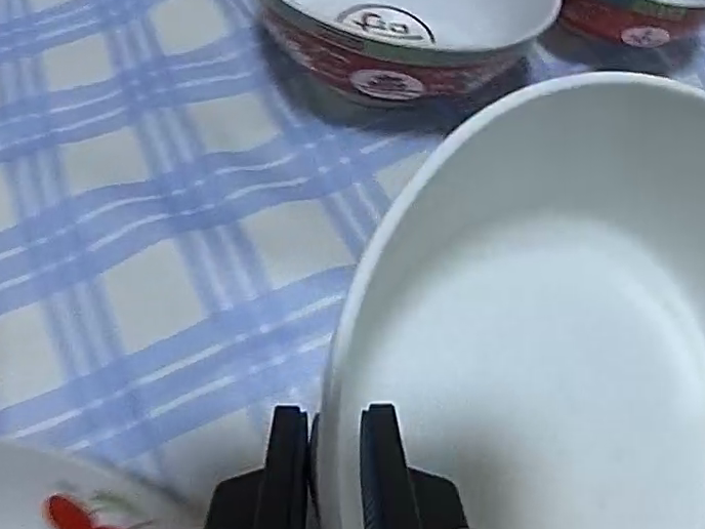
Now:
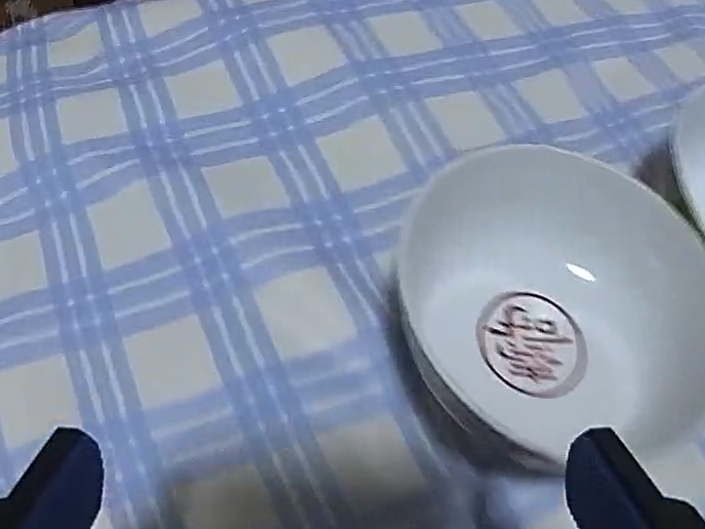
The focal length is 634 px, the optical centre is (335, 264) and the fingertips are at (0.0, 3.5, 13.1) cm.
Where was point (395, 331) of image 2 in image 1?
[260, 30]
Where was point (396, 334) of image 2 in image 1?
[261, 32]
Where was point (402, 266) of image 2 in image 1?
out of view
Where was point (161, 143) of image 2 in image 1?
out of view
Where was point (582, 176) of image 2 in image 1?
out of view
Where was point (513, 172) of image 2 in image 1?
out of view
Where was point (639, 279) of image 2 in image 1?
out of view
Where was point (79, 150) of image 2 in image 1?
out of view
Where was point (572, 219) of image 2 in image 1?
out of view
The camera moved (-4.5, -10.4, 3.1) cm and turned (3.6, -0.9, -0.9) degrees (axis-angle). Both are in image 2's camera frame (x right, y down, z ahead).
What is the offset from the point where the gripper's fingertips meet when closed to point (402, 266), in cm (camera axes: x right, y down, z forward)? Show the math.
In image 1: out of view, so can't triangulate
Depth by eye: about 17.7 cm
Right of the camera = (x - centre x) * depth / focal length = (402 - 335) * 17.7 / 634 = 1.9 cm
Down from the camera = (y - centre y) * depth / focal length = (266 - 264) * 17.7 / 634 = 0.1 cm
Offset = (right, down, depth) - fingertips = (1.9, 0.1, 17.7) - (0.0, 3.5, 13.1) = (1.9, -3.4, 4.6) cm
Between the fingers? no
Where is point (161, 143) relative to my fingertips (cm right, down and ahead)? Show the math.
In image 1: out of view, so can't triangulate
Depth by eye: about 25.2 cm
Right of the camera: about -7.2 cm
Down from the camera: about -5.0 cm
Offset = (right, down, depth) - fingertips = (-7.2, -5.0, 25.2) - (0.0, 3.5, 13.1) = (-7.2, -8.5, 12.1) cm
Between the fingers? no
